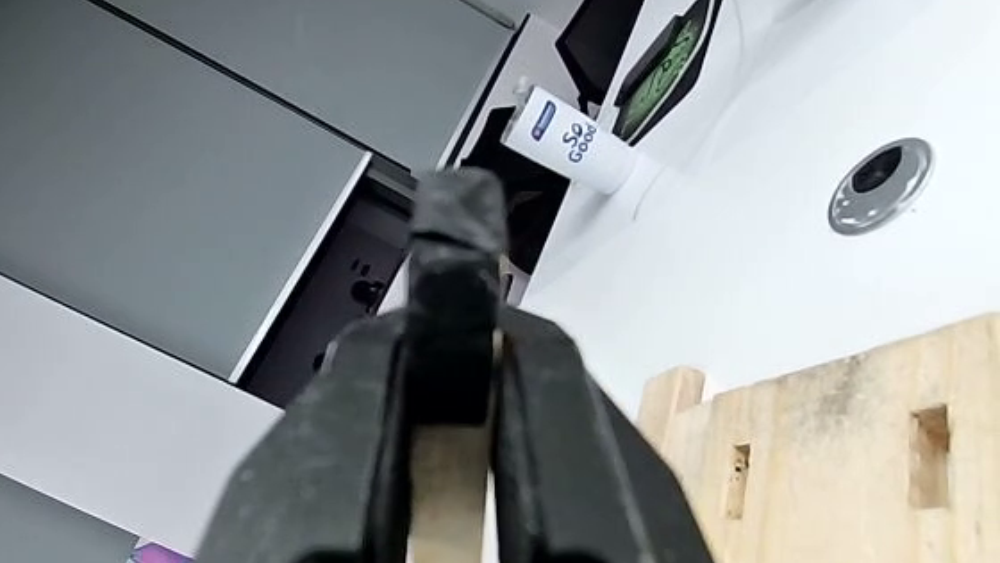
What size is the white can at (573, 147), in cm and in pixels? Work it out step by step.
Physical size ≈ 16.9 cm
Endpoints: (516, 112), (625, 178)
Size in the image = sqrt((625 - 516)^2 + (178 - 112)^2) = 127 px
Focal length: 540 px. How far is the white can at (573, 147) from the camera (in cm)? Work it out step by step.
Distance from the camera = focal length * physical size / size in the image = 540 * 16.9 / 127 = 71.9 cm
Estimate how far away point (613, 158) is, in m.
0.715
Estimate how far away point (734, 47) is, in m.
0.603
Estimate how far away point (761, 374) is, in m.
0.306
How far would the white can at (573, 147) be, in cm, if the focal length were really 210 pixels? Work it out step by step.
Distance from the camera = focal length * physical size / size in the image = 210 * 16.9 / 127 = 27.9 cm
